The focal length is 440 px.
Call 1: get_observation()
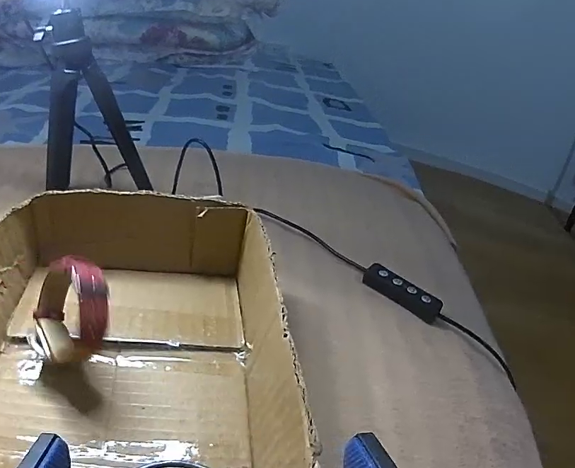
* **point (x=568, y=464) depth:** 24.2 in
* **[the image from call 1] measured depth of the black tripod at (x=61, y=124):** 11.5 in
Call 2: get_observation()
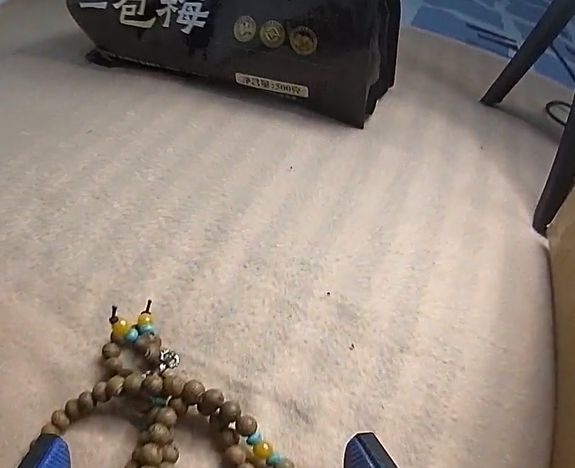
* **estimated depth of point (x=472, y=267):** 7.3 in
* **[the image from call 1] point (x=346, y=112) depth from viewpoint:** 35.1 in
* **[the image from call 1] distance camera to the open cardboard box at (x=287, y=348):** 7.7 in
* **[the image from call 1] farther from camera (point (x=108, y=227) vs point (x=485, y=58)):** Point (x=485, y=58)
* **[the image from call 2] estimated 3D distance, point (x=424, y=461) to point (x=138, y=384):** 3.9 in
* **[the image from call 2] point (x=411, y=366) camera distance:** 5.9 in
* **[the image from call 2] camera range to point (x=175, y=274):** 6.7 in
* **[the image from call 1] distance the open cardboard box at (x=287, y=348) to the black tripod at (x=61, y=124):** 9.4 in
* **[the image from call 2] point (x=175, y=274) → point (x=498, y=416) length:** 5.4 in
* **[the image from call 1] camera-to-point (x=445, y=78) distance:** 60.3 in
